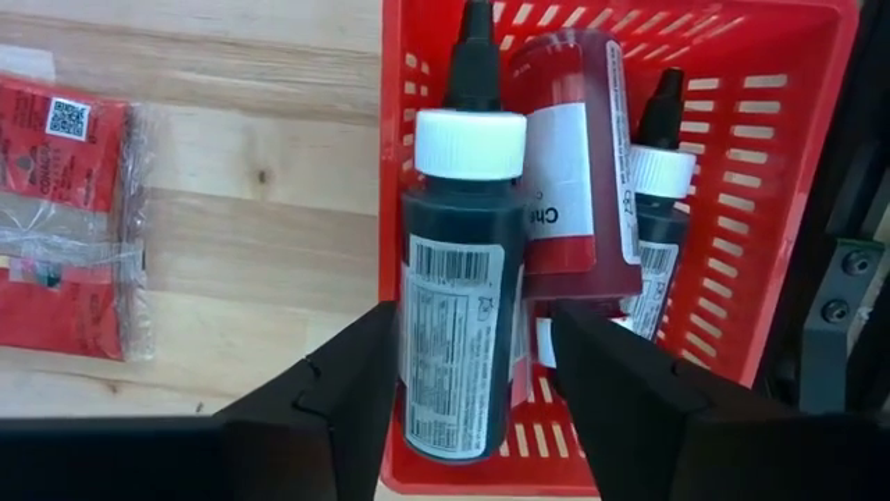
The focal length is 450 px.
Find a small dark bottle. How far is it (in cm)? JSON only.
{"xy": [465, 210], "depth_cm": 10.6}
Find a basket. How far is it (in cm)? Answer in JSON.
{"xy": [758, 49], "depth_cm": 12.7}
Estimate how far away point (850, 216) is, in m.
0.161
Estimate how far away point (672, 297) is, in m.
0.164
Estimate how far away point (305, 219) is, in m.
0.177
